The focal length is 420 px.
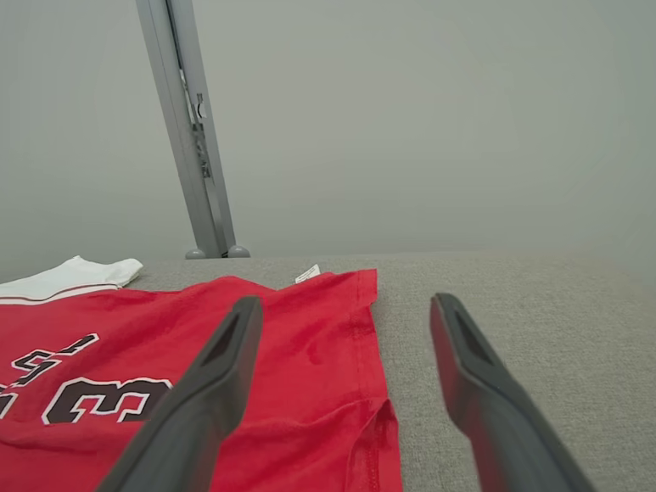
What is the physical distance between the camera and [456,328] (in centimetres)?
9.0

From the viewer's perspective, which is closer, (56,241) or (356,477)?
(356,477)

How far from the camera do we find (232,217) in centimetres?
77.3

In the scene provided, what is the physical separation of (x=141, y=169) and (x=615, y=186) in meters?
0.80

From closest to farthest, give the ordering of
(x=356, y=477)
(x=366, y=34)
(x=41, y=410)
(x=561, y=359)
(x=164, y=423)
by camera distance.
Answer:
1. (x=164, y=423)
2. (x=356, y=477)
3. (x=41, y=410)
4. (x=561, y=359)
5. (x=366, y=34)

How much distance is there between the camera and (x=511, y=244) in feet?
2.45

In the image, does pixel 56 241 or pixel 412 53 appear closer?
pixel 412 53

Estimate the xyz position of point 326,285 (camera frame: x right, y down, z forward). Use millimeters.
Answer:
(-1, 34, 357)

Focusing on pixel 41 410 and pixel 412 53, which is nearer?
pixel 41 410

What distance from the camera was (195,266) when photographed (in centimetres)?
46.9

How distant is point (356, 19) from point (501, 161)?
31.1 centimetres

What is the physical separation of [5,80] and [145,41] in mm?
241

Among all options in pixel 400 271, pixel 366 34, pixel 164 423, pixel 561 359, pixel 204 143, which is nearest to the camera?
pixel 164 423

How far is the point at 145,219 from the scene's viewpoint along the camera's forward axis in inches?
30.35

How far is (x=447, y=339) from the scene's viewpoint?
0.09 meters

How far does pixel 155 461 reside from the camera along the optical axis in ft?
0.20

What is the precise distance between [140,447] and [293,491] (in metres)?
0.16

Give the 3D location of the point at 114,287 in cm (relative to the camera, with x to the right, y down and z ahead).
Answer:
(-19.9, 3.9, 39.5)

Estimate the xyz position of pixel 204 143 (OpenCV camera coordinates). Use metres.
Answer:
(-0.203, -0.169, 0.712)

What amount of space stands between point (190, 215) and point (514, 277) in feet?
1.85

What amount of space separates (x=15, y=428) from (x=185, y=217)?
0.56m

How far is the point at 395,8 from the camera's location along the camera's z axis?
59.9cm

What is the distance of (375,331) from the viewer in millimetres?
332
